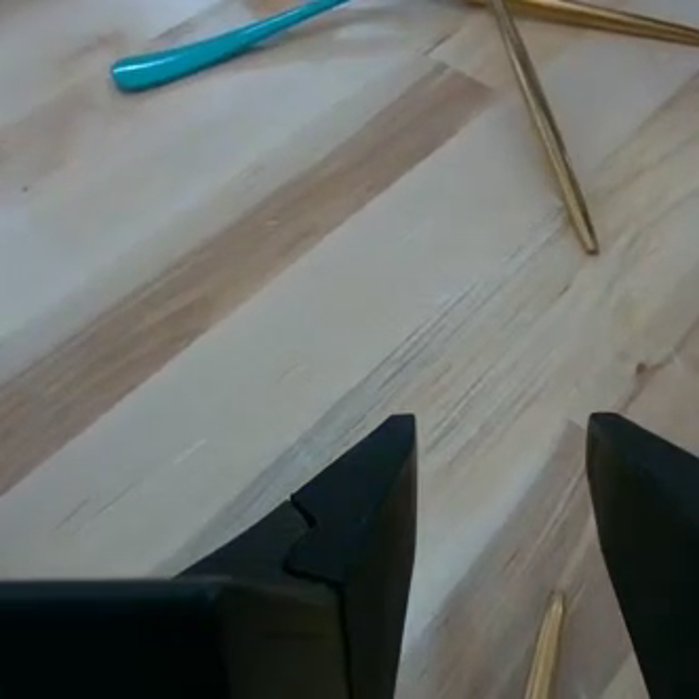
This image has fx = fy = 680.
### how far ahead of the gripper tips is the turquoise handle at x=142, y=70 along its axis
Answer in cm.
17 centimeters.

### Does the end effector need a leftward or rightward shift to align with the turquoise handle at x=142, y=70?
Left.

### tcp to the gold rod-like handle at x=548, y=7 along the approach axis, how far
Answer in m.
0.19 meters.

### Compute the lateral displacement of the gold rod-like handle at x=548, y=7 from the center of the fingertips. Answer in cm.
Right: 3 centimeters.

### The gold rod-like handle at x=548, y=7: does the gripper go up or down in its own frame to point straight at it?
Up.

